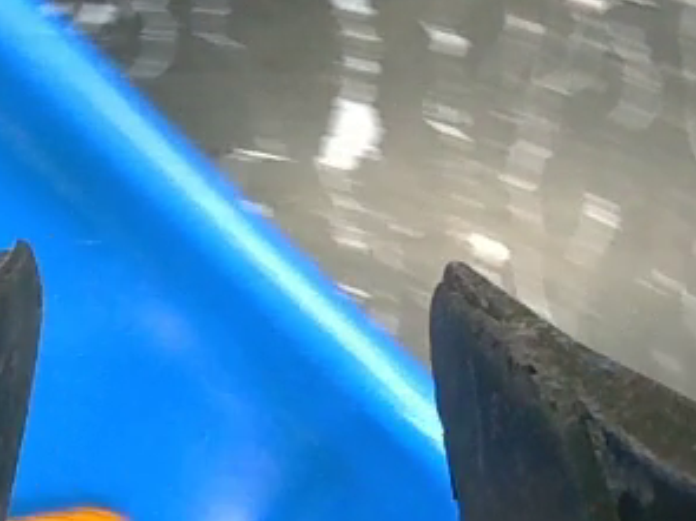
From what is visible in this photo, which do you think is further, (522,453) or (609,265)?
(609,265)

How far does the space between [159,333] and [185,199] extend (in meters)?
0.13

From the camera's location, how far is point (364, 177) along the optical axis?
39.3 cm

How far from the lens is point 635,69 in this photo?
0.40m

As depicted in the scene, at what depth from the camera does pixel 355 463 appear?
363 millimetres

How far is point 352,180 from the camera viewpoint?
0.39 metres

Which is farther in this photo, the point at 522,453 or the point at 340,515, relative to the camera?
the point at 340,515

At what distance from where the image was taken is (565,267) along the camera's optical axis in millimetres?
399

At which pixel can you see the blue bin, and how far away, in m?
(253, 265), 0.263 m

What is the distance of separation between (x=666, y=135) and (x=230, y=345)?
0.19 m

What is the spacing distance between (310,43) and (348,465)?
15.8cm

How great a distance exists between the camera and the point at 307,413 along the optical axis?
0.37 meters

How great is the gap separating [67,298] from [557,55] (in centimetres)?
21.0

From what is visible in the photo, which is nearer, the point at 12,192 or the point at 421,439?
the point at 421,439

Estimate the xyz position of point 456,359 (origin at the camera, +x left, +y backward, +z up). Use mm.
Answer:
(-14, -135, -12)

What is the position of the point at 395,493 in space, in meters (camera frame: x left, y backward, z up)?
(-0.013, -0.319, -0.069)

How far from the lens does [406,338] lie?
393 mm

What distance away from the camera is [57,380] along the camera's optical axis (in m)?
0.38
